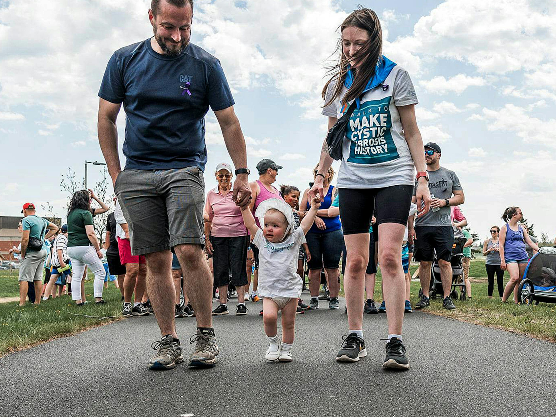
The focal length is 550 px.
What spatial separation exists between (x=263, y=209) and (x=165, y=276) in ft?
3.10

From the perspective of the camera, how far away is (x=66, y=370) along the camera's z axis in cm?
374

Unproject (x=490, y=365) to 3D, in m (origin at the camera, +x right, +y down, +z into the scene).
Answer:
(1.37, 1.01, 3.54)

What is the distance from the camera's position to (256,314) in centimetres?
776

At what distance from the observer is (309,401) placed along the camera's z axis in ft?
8.97

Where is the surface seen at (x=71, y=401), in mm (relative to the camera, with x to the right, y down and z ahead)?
(-1056, 989, 2870)

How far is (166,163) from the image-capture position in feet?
12.5

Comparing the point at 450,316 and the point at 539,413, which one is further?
the point at 450,316

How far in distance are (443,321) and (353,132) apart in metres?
3.34

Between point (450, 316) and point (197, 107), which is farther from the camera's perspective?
point (450, 316)

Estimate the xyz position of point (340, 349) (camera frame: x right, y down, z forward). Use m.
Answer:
(0.43, 0.96, 3.75)

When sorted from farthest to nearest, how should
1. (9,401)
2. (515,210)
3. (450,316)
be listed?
(515,210) → (450,316) → (9,401)

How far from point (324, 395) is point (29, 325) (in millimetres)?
4356

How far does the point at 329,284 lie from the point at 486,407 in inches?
238

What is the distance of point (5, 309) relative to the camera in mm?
9355

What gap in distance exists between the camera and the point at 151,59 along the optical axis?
3.82 m

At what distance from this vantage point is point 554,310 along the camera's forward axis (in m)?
6.98

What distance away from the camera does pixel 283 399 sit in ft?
9.16

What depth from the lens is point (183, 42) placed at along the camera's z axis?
12.4 feet

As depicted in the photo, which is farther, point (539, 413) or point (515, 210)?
point (515, 210)

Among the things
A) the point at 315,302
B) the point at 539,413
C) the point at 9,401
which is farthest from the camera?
the point at 315,302

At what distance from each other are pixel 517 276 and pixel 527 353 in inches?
290

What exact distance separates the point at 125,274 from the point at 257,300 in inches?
129
